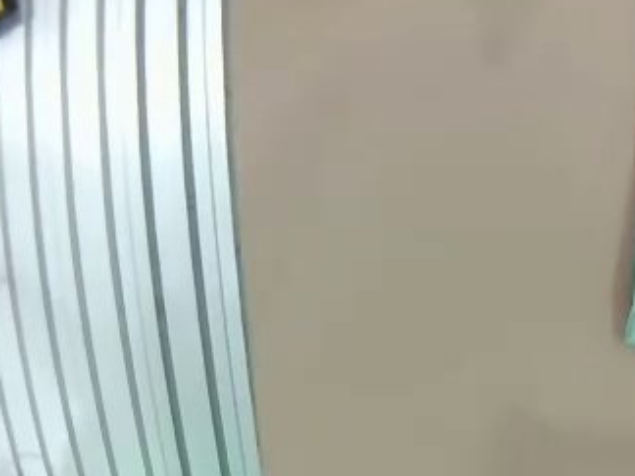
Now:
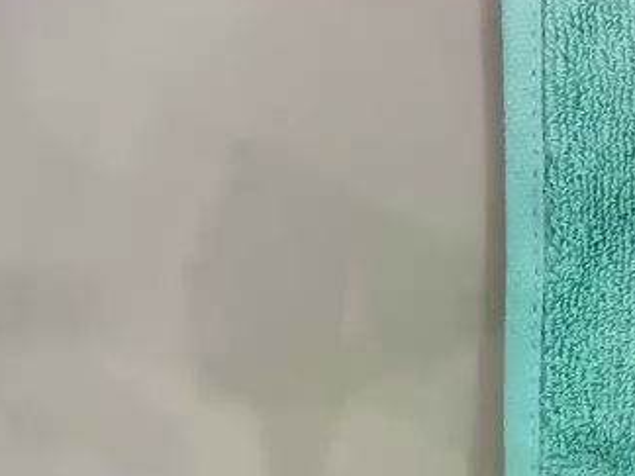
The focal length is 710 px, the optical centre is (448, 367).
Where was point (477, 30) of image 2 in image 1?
out of view
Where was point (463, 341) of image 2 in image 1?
[619, 219]
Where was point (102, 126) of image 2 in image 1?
[453, 92]
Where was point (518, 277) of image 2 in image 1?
out of view
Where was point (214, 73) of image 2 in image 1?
[515, 77]
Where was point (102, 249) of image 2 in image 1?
[444, 153]
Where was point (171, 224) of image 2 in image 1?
[484, 145]
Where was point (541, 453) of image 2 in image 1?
out of view
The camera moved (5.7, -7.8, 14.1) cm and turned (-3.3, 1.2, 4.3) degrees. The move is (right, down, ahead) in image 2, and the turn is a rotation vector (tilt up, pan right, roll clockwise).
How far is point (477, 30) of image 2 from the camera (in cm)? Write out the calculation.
Same point in image 1: out of view, so can't triangulate
Estimated depth ≈ 12.4 cm
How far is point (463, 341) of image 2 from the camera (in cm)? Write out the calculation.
Same point in image 1: (619, 219)
Lens distortion: too large to triangulate
Estimated depth ≈ 14.5 cm
